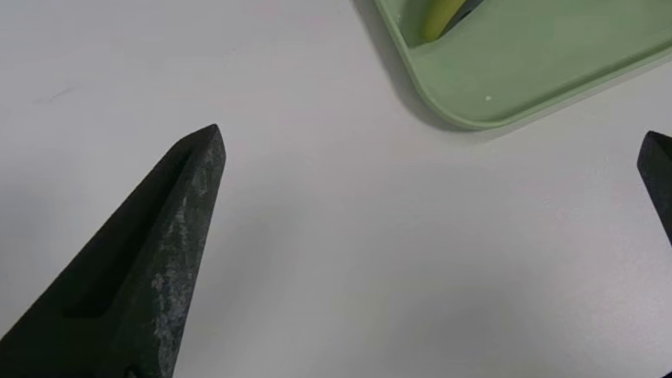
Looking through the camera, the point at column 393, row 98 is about 27.1 cm away.
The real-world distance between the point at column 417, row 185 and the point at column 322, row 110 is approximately 5.8 cm.
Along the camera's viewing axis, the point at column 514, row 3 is 28.1 cm out.
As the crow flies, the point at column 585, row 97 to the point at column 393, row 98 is 10.3 cm.
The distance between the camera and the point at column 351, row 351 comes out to 25.1 cm.
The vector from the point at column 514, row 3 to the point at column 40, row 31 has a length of 22.9 cm.
